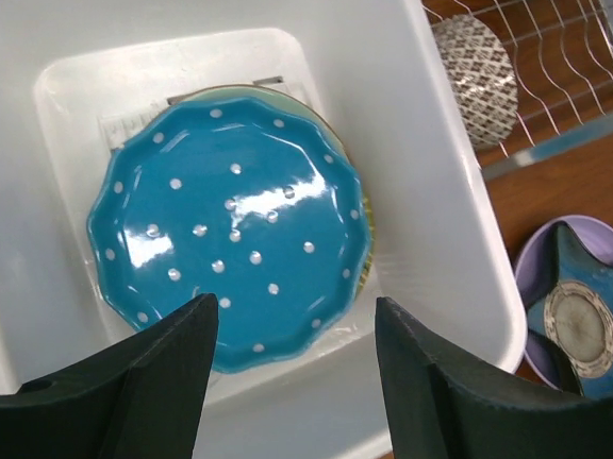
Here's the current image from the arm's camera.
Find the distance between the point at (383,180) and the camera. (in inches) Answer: About 13.1 in.
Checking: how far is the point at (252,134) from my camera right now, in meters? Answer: About 0.309 m.
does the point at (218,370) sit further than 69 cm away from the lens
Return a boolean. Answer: False
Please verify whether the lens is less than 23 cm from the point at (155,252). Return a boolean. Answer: False
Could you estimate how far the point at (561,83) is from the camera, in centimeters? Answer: About 50.0 cm.
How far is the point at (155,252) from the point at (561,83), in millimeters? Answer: About 508 mm.
